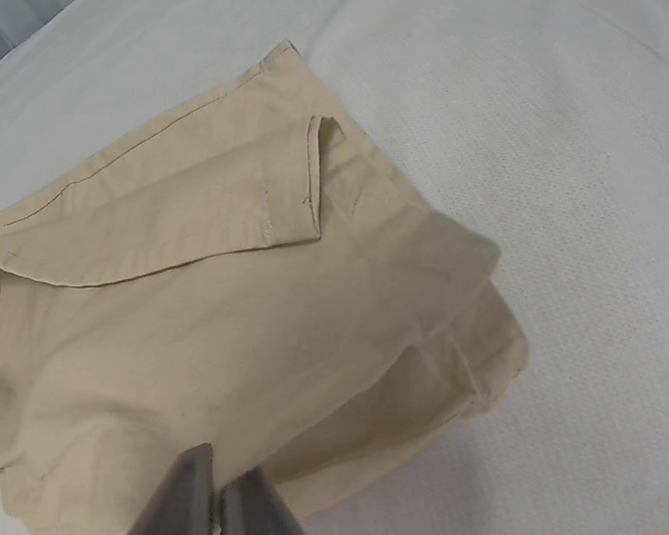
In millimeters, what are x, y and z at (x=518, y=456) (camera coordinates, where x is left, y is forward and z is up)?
(-65, 121, -62)

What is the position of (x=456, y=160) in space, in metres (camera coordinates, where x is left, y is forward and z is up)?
(-0.057, 0.174, 0.047)

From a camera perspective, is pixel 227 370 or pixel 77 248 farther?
pixel 77 248

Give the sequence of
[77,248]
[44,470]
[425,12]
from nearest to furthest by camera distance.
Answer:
1. [44,470]
2. [77,248]
3. [425,12]

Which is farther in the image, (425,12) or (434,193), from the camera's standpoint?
(425,12)

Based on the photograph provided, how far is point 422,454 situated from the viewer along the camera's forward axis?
0.416 feet

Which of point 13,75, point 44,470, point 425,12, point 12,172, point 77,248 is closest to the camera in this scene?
point 44,470

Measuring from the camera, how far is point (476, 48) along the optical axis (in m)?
0.205

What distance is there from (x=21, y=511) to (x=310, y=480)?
14.3cm

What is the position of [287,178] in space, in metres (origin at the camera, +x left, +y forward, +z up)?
(0.020, 0.172, 0.041)

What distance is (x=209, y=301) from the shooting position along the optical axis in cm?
15.7

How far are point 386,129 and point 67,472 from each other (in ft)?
0.719

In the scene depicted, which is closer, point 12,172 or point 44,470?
point 44,470

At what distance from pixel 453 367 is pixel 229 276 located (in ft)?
0.317

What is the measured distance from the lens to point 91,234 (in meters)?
0.189

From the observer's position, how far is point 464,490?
120mm

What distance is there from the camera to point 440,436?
128mm

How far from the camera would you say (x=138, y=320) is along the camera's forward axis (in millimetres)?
158

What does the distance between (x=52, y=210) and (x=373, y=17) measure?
0.945 ft

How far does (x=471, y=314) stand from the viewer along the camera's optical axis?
130mm

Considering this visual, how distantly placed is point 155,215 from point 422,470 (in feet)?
0.557

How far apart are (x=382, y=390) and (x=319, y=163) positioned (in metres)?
0.106

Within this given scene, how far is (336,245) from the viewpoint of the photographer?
0.518 feet
